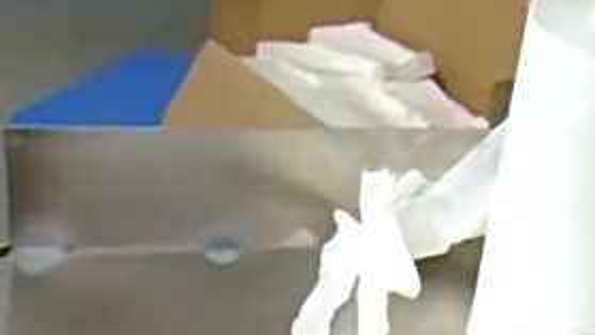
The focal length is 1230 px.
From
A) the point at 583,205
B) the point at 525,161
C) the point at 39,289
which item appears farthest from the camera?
the point at 39,289

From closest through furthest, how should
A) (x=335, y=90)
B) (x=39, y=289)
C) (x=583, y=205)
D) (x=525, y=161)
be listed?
1. (x=583, y=205)
2. (x=525, y=161)
3. (x=39, y=289)
4. (x=335, y=90)

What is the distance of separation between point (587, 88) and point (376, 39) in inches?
77.45

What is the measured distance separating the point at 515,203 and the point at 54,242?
1.068ft

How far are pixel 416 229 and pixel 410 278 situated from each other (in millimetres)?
57

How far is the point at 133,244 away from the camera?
870 millimetres

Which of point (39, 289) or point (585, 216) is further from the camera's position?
point (39, 289)

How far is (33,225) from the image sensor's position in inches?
35.18

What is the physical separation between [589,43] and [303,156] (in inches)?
11.23

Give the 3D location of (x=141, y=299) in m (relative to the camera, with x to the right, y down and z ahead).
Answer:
(-0.109, 0.093, 0.861)

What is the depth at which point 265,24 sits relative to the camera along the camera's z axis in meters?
2.529

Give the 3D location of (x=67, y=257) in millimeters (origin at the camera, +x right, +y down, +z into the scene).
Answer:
(-160, 62, 853)

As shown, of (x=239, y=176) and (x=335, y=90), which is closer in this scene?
(x=239, y=176)

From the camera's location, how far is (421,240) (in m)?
0.864

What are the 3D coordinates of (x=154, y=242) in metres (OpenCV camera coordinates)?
(-0.102, 0.054, 0.880)

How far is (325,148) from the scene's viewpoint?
90.3 centimetres

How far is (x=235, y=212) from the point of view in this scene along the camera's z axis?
913 millimetres

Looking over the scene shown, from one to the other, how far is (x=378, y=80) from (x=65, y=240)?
5.164 ft

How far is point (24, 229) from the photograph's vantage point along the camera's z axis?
898 mm

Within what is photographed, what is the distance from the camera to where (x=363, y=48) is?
2.622m

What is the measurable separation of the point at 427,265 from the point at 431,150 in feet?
0.275

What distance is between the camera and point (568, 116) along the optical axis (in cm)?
68.3

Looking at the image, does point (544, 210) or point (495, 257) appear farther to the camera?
point (495, 257)
